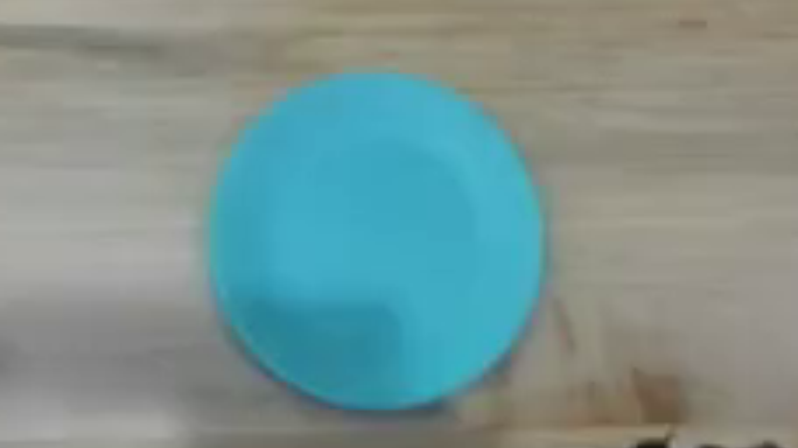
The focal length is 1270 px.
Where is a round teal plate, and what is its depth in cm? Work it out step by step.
Location: (372, 239)
Endpoints: (208, 243), (547, 243)
Apparent size = 547 - 208 = 339 px
True size ≈ 11.7 cm
Distance from the camera = focal length · true size / apparent size = 1270 · 11.7 / 339 = 43.8 cm
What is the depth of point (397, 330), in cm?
43.4
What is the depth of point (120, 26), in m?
0.428
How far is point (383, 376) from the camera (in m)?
0.431
